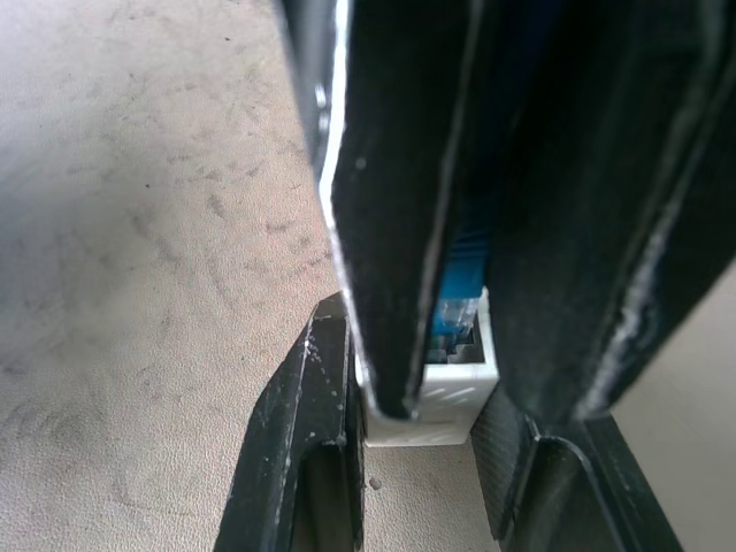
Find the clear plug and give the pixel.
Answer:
(455, 316)

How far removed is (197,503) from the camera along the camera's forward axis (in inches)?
3.14

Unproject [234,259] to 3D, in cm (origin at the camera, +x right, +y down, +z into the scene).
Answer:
(-3.2, -0.4, 10.8)

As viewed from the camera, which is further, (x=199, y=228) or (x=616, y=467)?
(x=199, y=228)

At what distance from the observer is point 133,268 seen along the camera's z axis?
10.5cm

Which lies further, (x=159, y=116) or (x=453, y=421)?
(x=159, y=116)

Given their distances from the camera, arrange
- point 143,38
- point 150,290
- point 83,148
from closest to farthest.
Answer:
point 150,290 → point 83,148 → point 143,38

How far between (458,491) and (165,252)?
0.08m

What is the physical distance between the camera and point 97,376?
92mm

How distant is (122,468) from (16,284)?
2.04 inches

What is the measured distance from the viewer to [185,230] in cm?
11.1

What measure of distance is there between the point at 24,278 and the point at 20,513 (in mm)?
51

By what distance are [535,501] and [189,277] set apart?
0.272 ft

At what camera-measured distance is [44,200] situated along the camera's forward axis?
11.4 cm

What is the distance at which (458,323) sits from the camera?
0.07 metres

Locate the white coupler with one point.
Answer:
(443, 404)

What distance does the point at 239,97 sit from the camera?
0.14m

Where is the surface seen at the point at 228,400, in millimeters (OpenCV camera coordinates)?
(-28, 24, 89)

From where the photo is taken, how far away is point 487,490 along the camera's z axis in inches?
3.24
